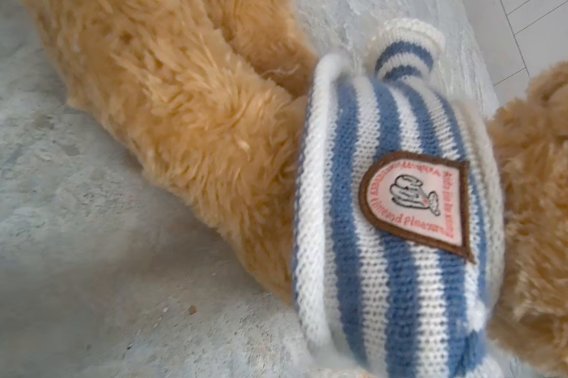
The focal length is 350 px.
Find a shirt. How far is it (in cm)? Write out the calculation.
Pixel: (345, 218)
Edges: (293, 268), (503, 221)
Apparent span = sqrt((503 - 293)^2 + (268 - 221)^2) = 215 px
True span ≈ 6.1 cm
Distance from the camera = focal length * true span / apparent span = 350 * 6.1 / 215 = 9.9 cm
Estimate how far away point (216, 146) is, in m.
0.119
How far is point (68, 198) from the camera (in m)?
0.142
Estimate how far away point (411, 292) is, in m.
0.087
